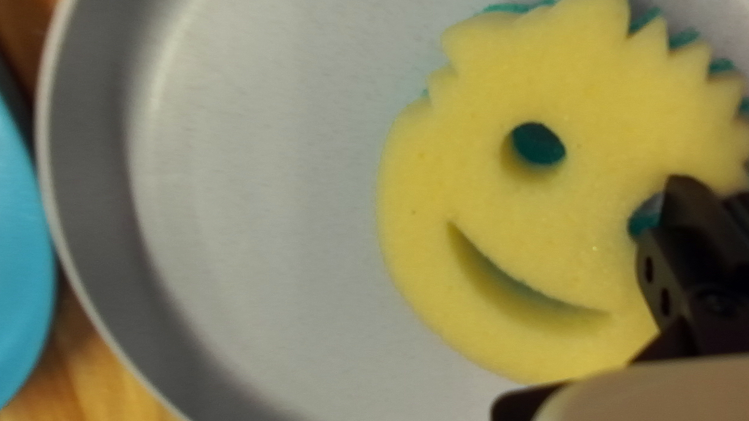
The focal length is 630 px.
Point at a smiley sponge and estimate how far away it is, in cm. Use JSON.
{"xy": [576, 108], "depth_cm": 14.7}
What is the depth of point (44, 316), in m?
0.211
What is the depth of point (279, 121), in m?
0.199
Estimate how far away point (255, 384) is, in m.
0.251
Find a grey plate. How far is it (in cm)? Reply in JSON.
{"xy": [241, 58], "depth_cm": 18.9}
